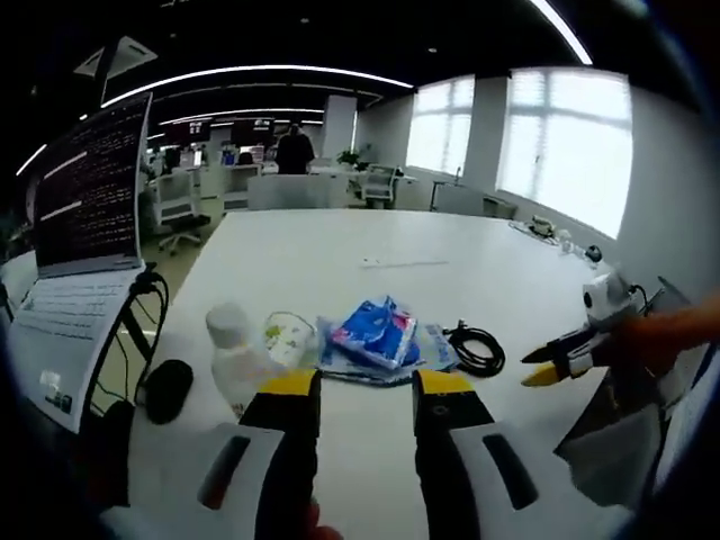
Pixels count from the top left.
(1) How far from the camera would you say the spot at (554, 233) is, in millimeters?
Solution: 1381mm.
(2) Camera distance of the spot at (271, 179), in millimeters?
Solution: 1041mm.
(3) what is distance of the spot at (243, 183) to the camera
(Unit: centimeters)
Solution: 198.2cm.
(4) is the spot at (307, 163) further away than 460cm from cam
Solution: No.
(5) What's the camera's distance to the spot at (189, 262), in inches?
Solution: 76.9in.
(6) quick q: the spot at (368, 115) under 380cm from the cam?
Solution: No.
